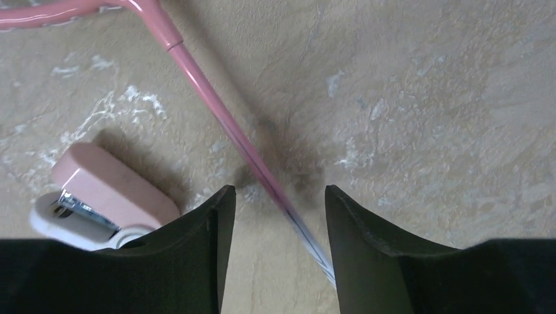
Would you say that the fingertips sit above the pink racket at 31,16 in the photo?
No.
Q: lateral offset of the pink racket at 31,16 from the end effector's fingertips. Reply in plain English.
Compared with the fingertips, the pink racket at 31,16 sits off to the side by 10.6 centimeters to the left.
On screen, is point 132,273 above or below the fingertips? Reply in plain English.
In the image, point 132,273 is below the fingertips.
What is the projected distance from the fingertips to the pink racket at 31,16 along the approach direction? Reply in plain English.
Along where the gripper points, the separation between its tips and the pink racket at 31,16 is 4.2 centimeters.
